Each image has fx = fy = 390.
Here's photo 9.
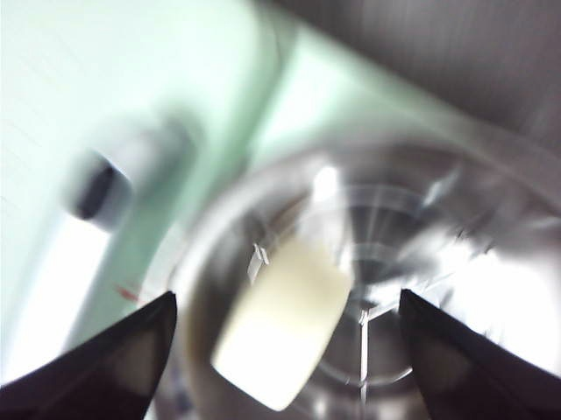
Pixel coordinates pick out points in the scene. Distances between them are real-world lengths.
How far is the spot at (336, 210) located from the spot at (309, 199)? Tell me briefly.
Roughly 1.3 cm in a straight line.
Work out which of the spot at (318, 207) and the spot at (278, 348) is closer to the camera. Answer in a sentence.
The spot at (278, 348) is closer.
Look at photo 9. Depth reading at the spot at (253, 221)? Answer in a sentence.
It's roughly 14.9 cm from the lens.
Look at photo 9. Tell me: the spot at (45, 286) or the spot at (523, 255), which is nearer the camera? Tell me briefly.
Looks like the spot at (45, 286).
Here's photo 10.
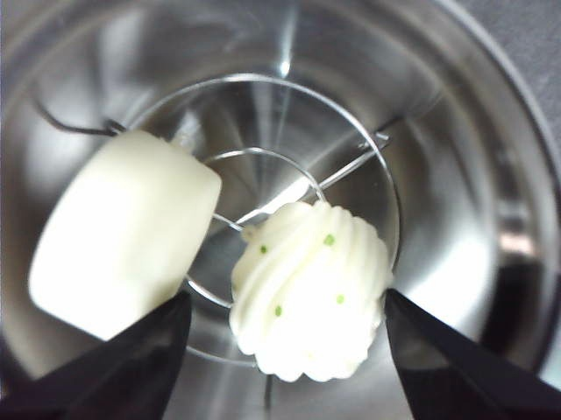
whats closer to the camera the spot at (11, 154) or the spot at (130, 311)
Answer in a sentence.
Pretty sure it's the spot at (130, 311).
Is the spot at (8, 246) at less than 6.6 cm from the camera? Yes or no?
no
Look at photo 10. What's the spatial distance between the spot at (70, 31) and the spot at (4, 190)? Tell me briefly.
~5.4 cm
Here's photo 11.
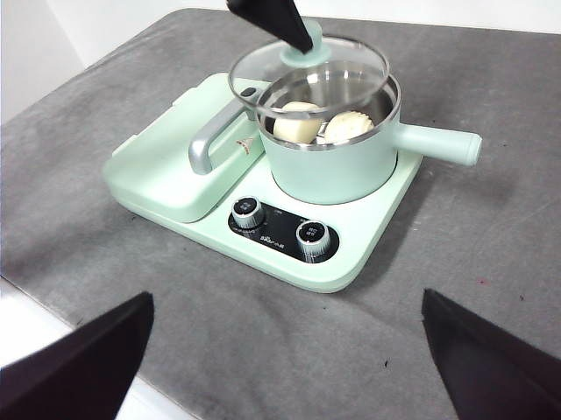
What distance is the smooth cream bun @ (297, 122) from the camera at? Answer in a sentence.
It's about 43.7 cm away.
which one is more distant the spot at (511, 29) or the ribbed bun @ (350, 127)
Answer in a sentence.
The farther one is the spot at (511, 29).
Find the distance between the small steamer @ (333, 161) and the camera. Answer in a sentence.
I'd estimate 39.3 cm.
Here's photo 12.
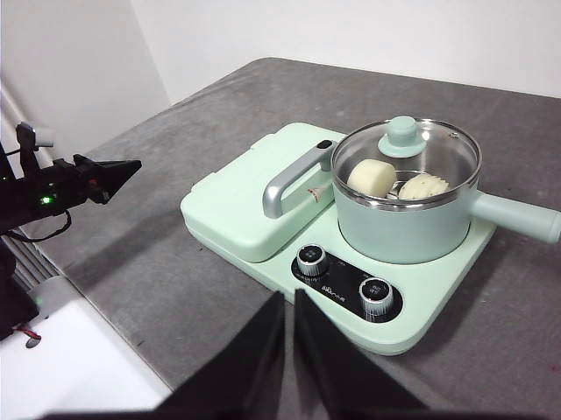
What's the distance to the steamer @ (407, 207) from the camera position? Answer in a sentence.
That's 38.4 cm.
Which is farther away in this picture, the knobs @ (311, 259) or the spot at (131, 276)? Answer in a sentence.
It's the spot at (131, 276).
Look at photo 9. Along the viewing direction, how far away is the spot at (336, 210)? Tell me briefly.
Approximately 16.7 cm.
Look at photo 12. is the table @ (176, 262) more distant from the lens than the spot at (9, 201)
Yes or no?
yes
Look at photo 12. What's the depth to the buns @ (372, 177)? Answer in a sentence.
The depth is 45.3 cm.
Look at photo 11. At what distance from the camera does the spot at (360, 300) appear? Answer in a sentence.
The spot at (360, 300) sits about 41.6 cm away.
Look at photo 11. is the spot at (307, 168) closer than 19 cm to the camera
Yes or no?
no
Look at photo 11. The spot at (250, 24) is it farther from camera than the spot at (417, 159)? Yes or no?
yes
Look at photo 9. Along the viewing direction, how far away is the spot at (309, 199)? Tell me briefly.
Depth: 16.3 cm.
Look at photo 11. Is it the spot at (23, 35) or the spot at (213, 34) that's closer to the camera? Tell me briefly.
Closer: the spot at (213, 34)
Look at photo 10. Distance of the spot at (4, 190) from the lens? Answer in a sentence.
I'd say 12.5 cm.
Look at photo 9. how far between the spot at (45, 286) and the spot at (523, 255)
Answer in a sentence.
They're about 20.3 cm apart.
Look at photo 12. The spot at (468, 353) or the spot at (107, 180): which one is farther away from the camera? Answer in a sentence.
The spot at (107, 180) is farther.
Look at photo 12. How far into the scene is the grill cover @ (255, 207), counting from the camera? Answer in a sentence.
I'd estimate 50.2 cm.
